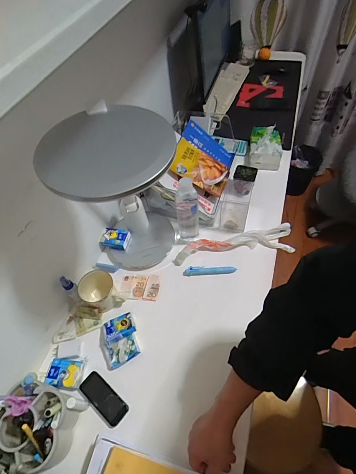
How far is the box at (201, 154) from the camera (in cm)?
87.1
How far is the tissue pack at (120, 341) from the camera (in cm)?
65.2
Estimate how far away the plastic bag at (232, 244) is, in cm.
78.3
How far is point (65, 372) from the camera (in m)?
0.616
